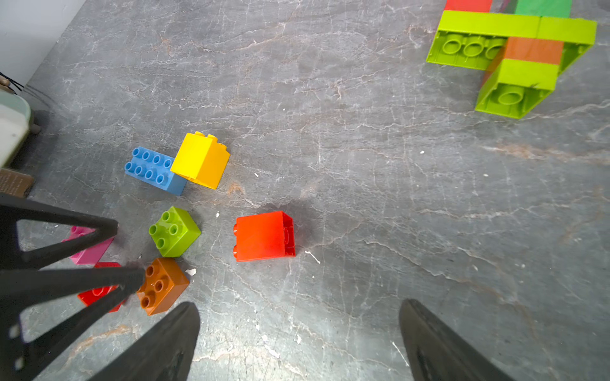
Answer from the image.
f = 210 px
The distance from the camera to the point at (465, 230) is 16 cm.
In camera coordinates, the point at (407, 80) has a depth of 20 cm.
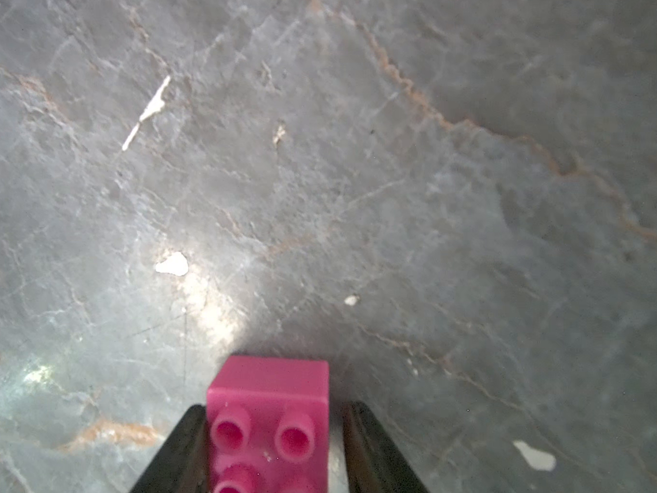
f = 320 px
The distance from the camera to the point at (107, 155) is 9 cm.
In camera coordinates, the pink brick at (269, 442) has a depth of 8 cm.
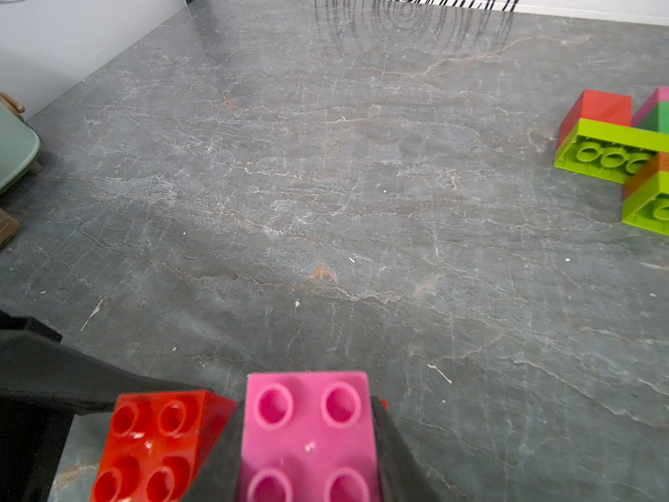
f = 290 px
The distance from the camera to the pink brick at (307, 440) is 7 cm.
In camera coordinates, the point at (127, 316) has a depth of 21 cm.
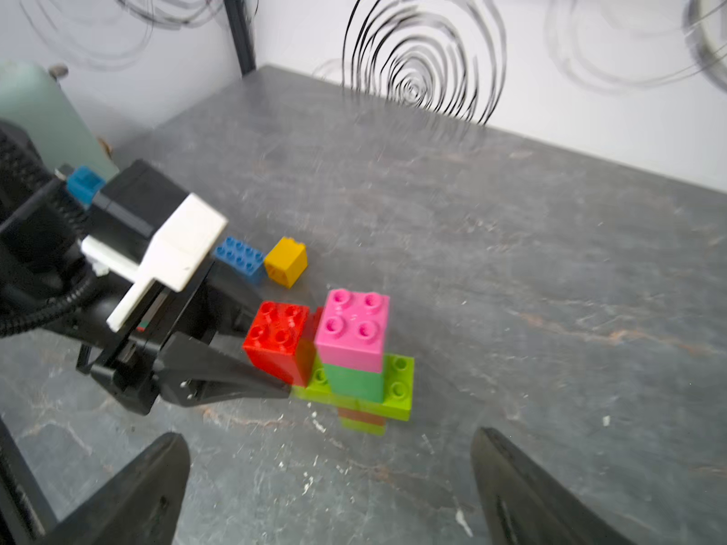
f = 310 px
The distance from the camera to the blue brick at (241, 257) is 34 cm.
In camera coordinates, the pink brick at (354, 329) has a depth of 15 cm.
